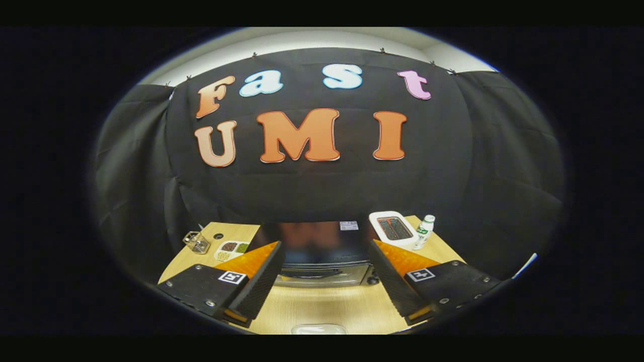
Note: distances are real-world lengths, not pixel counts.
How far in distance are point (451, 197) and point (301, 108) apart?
100.5 cm

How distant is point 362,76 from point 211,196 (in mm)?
1061

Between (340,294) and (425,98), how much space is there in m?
1.008

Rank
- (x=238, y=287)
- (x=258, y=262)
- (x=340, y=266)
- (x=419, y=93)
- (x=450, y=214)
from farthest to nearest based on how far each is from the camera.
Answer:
(x=450, y=214) > (x=419, y=93) > (x=340, y=266) > (x=258, y=262) > (x=238, y=287)

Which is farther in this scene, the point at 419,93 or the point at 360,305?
the point at 419,93

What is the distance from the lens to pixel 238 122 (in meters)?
0.628

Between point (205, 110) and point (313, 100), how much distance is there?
22.73 inches

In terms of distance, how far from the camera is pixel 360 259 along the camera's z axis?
1.152 ft

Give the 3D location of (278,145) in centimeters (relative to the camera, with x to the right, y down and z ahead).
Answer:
(-20.4, -21.5, 67.6)

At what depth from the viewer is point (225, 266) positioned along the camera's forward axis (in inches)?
3.39

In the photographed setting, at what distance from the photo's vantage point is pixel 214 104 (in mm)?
574

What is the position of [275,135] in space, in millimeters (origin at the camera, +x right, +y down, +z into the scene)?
(-219, -262, 660)

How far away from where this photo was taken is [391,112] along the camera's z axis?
619 mm

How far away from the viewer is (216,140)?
0.655 m

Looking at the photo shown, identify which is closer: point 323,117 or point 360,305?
point 360,305

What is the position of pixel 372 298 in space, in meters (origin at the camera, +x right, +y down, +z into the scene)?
(0.139, 0.383, 0.369)

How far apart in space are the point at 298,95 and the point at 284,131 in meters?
0.194

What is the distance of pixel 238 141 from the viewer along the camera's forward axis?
66.7 cm

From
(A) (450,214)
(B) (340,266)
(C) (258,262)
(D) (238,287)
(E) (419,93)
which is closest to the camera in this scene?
(D) (238,287)

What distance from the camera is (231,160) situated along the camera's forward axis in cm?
69.8

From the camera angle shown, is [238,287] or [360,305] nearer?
[238,287]

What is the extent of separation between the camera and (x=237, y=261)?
0.097m

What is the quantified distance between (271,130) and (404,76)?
2.316 ft
